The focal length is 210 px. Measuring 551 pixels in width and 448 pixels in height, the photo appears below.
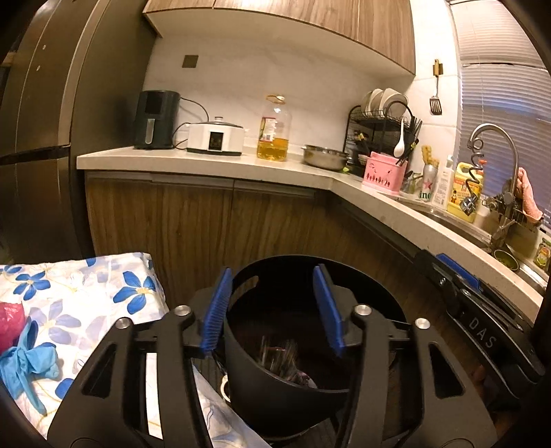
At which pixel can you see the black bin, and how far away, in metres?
(293, 396), 0.123 metres

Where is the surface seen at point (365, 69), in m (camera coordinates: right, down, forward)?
(0.607, -0.991, 1.032)

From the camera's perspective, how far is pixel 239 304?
0.903 ft

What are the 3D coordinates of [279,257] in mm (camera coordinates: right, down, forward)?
(8, 55, 306)

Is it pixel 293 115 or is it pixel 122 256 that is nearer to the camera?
pixel 122 256

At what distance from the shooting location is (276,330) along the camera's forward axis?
34.3cm

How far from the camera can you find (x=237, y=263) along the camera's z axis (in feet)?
2.615

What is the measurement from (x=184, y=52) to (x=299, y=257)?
1319mm

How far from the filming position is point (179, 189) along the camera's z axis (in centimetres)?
65.4

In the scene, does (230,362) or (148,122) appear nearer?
(230,362)

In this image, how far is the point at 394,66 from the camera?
0.823 m

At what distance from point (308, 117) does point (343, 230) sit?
0.834m

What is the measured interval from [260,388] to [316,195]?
682mm

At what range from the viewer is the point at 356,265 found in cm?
57.2

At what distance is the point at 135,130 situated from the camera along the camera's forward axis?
30.89 inches

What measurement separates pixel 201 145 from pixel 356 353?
2.977ft

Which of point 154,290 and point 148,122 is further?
point 148,122

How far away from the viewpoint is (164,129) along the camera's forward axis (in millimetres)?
845
